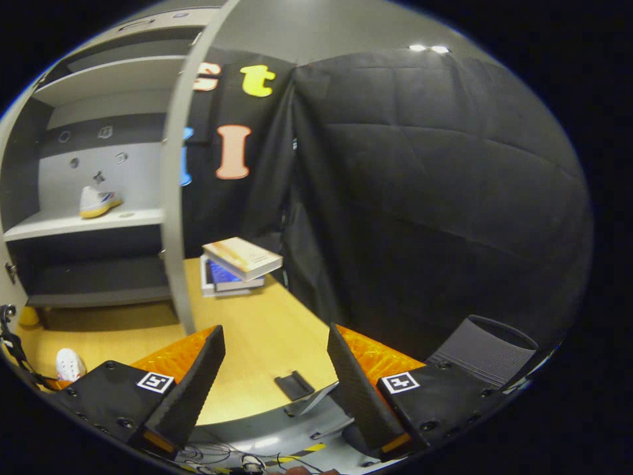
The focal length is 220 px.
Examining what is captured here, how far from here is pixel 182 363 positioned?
7.3 centimetres

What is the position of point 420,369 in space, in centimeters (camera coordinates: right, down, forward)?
(5.4, 6.8, 7.1)

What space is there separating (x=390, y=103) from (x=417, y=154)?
0.257 metres

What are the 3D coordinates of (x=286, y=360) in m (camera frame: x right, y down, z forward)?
(-0.058, 0.341, 0.426)

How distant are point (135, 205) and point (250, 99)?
0.797 m

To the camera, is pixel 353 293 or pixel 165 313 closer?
pixel 165 313

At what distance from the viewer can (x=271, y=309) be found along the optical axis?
60.5cm

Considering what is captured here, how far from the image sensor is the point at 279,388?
34.0 cm

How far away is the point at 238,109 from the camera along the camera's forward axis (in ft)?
2.498

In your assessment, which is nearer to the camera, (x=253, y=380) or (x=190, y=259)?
(x=253, y=380)

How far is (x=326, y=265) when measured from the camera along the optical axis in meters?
1.036

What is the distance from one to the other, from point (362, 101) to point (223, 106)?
0.605 m

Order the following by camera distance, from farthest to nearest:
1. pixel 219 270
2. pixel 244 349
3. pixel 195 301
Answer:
pixel 219 270, pixel 195 301, pixel 244 349

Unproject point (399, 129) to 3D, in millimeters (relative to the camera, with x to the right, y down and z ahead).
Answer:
(318, -429, 614)

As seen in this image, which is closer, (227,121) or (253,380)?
(253,380)

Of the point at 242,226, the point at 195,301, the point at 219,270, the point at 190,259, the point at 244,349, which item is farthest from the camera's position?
the point at 242,226

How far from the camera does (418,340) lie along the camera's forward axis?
692 millimetres

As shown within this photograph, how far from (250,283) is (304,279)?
1.525 feet

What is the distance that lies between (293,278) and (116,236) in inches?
35.56

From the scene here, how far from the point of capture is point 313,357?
45.2cm

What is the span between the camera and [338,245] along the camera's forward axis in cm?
92.4

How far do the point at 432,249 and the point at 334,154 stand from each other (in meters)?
0.577

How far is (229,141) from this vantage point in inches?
31.40
